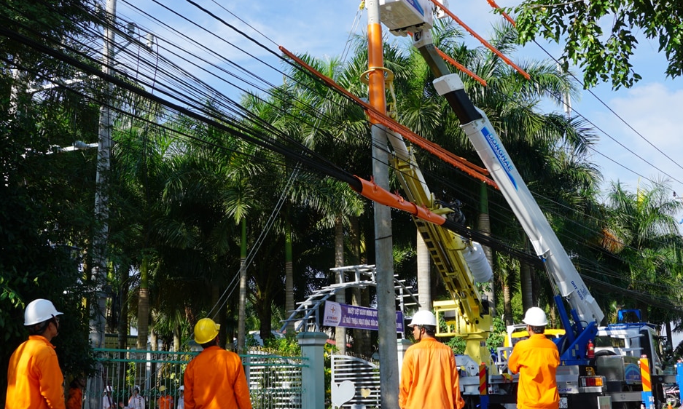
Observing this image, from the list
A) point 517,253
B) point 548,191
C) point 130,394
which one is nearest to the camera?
point 130,394

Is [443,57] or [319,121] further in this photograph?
[319,121]

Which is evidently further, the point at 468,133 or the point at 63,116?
the point at 468,133

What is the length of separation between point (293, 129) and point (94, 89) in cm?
1318

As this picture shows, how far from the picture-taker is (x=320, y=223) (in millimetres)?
28249

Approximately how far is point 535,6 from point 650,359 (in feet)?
42.8

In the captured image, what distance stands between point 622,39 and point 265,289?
24081 mm

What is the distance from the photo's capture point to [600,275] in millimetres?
35816

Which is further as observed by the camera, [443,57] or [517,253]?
[517,253]

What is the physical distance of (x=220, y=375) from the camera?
7715mm

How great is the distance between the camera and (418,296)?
23242 mm

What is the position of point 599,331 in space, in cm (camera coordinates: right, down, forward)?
(628, 310, 2000)

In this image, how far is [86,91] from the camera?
12.2 metres

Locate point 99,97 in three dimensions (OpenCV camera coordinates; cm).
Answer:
(-345, -152, 1160)

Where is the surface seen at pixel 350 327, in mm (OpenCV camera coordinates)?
(180, 2545, 16972)

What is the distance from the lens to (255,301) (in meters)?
34.3

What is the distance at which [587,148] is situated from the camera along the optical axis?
2788 centimetres

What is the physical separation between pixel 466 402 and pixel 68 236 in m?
10.9

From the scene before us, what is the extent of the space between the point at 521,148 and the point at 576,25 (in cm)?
1789

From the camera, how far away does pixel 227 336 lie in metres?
35.6

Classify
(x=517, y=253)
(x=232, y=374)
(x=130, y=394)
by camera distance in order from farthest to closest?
(x=517, y=253), (x=130, y=394), (x=232, y=374)

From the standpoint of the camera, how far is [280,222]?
2828 cm

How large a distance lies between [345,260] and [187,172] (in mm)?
7426
